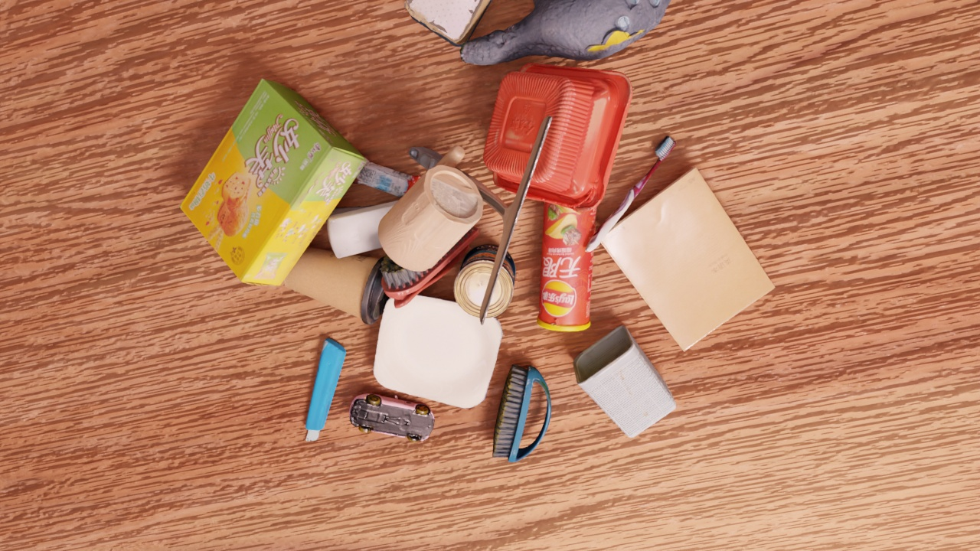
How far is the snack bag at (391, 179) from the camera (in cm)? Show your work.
Edge pixels: (360, 170), (410, 187)
True size across the line of sight ≈ 7.0 cm
Apparent size = √((410 − 360)² + (187 − 170)²) = 53 px
Focal length ≈ 700 px
Distance = focal length × true size / apparent size = 700 × 7.0 / 53 = 92.5 cm
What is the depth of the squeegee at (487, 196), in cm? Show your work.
Edge pixels: (550, 116), (480, 320)
True size across the line of sight ≈ 26.1 cm
Apparent size = √((550 − 480)² + (320 − 116)²) = 216 px
Distance = focal length × true size / apparent size = 700 × 26.1 / 216 = 84.6 cm
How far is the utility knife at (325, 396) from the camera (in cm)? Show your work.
Edge pixels: (336, 341), (311, 441)
True size across the line of sight ≈ 14.9 cm
Apparent size = √((336 − 311)² + (441 − 341)²) = 103 px
Distance = focal length × true size / apparent size = 700 × 14.9 / 103 = 101.3 cm
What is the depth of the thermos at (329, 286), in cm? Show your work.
Edge pixels: (299, 259), (387, 299)
True size across the line of sight ≈ 12.9 cm
Apparent size = √((387 − 299)² + (299 − 259)²) = 97 px
Distance = focal length × true size / apparent size = 700 × 12.9 / 97 = 93.1 cm
